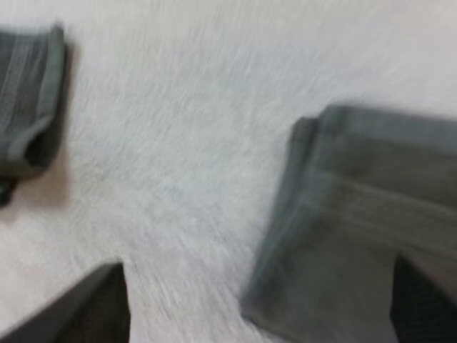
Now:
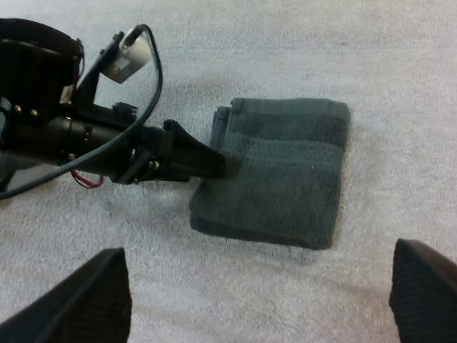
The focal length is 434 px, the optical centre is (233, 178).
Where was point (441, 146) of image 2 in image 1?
out of view
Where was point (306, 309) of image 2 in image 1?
out of view
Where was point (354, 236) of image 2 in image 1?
out of view
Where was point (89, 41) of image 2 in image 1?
out of view
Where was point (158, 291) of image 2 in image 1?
out of view
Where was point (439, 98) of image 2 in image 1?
out of view
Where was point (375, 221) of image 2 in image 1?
out of view
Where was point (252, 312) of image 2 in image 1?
out of view
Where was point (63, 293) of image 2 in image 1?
on the gripper
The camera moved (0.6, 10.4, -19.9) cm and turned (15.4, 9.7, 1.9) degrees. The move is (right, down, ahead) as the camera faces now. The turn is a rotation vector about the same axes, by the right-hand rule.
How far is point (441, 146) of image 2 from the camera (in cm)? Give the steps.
In image 1: out of view, so can't triangulate
Depth by eye: about 42.7 cm
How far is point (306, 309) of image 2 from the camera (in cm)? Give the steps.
In image 1: out of view, so can't triangulate
Depth by eye: about 40.4 cm
